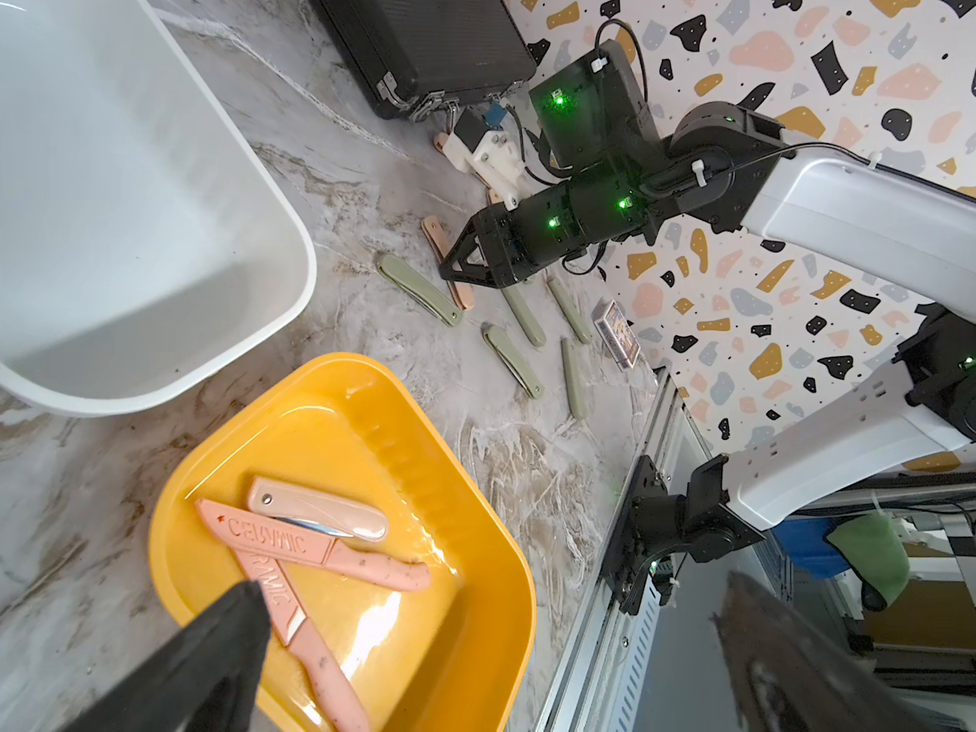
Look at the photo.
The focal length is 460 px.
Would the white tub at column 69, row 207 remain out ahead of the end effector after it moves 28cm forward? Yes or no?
No.
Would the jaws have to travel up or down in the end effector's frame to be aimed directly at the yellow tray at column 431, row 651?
Down.
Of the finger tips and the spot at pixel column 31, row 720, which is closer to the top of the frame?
The finger tips.
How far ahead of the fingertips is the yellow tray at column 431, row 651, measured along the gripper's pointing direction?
Roughly 0.137m.
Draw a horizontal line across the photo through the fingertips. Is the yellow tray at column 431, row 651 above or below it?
Below.
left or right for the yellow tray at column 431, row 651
Left.
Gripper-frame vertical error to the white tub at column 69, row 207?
0.036m up.
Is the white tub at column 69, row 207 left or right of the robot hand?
Left.
